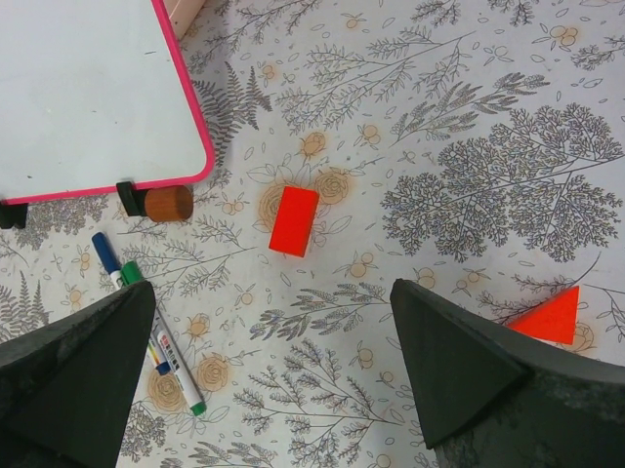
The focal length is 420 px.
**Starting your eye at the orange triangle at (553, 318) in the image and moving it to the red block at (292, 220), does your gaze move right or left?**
Left.

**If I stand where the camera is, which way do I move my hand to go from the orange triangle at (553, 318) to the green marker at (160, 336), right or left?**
Left.

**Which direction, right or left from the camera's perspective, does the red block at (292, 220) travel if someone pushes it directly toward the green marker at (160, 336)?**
Left.

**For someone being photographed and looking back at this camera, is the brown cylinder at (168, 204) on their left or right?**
Right.

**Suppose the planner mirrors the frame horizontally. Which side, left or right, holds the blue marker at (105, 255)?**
Right.

